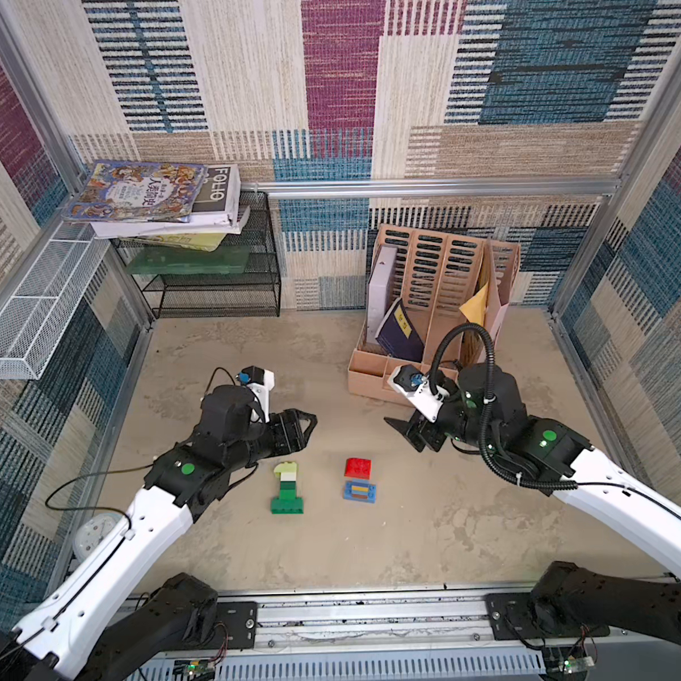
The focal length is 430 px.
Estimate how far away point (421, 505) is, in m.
0.879
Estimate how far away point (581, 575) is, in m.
0.643
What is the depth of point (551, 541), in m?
0.840
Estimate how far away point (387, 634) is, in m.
0.744
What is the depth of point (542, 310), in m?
1.245
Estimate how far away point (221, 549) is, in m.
0.835
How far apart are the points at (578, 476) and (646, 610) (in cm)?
20.0
